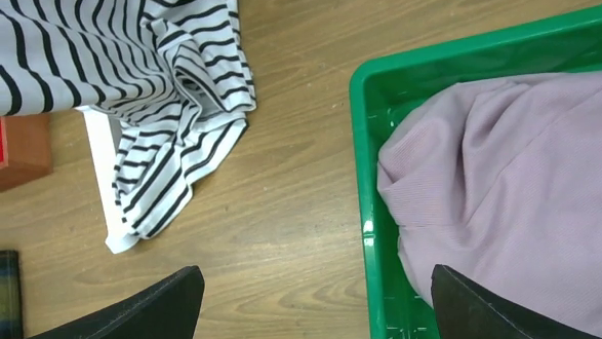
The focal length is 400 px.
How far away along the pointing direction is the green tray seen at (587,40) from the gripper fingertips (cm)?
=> Approx. 17.1 cm.
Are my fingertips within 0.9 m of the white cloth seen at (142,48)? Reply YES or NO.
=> YES.
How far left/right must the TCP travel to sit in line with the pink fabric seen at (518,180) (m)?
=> 0.128 m right.
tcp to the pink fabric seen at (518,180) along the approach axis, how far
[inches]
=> Approx. 4.1 in.
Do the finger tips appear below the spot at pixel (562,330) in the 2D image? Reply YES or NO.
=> NO.
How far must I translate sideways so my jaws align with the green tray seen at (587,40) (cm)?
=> 17.1 cm right.
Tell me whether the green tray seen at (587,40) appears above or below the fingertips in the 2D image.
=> Above.
